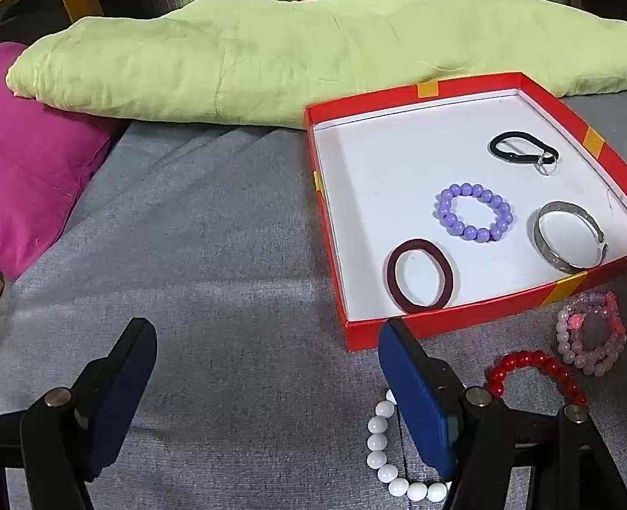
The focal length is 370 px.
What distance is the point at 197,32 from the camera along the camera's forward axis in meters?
0.391

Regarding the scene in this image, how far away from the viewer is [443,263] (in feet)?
0.743

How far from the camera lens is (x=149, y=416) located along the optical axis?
0.192m

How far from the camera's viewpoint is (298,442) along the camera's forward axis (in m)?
0.175

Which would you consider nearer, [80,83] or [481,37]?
[80,83]

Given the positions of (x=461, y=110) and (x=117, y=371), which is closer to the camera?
(x=117, y=371)

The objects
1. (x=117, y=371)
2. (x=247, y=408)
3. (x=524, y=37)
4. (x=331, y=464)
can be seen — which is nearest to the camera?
(x=117, y=371)

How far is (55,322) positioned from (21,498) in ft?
0.517

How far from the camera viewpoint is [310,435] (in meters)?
0.177

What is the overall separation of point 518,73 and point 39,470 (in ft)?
1.578

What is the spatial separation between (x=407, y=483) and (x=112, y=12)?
101.1 centimetres

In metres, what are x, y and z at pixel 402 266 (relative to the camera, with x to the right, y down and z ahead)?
(0.059, 0.008, 0.237)

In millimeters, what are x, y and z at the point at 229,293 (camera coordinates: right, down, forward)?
(-58, 27, 252)

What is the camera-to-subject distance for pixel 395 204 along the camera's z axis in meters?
0.278

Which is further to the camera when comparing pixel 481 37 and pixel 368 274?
pixel 481 37

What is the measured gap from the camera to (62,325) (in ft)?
0.825

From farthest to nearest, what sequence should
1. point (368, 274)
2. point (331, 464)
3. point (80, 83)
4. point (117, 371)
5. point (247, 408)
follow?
point (80, 83)
point (368, 274)
point (247, 408)
point (331, 464)
point (117, 371)

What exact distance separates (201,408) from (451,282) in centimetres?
16.6

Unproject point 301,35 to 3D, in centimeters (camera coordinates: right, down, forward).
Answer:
(-0.7, -25.6, 37.7)

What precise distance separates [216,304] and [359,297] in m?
0.097

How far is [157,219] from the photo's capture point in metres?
0.323

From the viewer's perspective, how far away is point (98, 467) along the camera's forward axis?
0.059m

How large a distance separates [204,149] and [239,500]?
349mm
